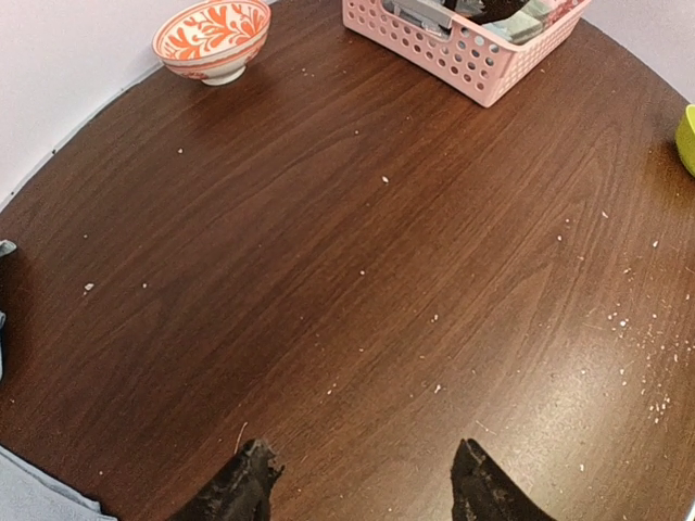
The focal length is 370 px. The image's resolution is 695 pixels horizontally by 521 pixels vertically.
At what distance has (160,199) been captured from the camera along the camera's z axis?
0.264m

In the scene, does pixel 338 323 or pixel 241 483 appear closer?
pixel 241 483

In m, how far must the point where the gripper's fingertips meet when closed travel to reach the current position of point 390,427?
0.131

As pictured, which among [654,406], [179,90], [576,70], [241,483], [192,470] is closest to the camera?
[241,483]

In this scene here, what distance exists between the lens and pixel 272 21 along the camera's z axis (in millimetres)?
355

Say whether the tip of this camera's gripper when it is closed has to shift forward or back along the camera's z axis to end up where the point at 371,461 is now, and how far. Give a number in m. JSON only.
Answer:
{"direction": "forward", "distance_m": 0.114}

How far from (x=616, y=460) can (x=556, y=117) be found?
326mm

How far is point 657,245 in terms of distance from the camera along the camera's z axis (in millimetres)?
274

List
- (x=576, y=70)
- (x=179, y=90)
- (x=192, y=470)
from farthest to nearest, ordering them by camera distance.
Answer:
1. (x=576, y=70)
2. (x=179, y=90)
3. (x=192, y=470)

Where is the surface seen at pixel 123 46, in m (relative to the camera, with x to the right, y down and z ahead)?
(-0.255, -0.247, 0.291)

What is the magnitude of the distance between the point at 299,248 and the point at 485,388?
161mm

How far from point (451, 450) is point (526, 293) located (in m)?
0.125

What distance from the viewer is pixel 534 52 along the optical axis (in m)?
0.284

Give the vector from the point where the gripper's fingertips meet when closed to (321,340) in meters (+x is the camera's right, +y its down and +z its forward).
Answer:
(-0.024, -0.009, 0.140)

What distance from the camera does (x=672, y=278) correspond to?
0.263m

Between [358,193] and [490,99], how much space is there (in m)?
0.163

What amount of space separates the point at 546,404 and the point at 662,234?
22.6cm

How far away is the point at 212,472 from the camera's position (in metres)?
0.198

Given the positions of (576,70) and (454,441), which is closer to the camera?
(454,441)

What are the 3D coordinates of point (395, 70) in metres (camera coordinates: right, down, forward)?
(0.039, -0.202, 0.327)

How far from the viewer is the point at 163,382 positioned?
21.6cm

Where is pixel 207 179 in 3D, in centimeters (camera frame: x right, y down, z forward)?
(-12.0, -7.4, 27.2)

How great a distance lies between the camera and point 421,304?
0.244m

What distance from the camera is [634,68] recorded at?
0.386m

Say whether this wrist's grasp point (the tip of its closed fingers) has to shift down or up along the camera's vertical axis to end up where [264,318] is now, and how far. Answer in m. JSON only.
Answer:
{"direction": "up", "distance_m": 0.022}

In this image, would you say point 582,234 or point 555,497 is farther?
point 582,234

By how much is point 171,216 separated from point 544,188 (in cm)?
31.2
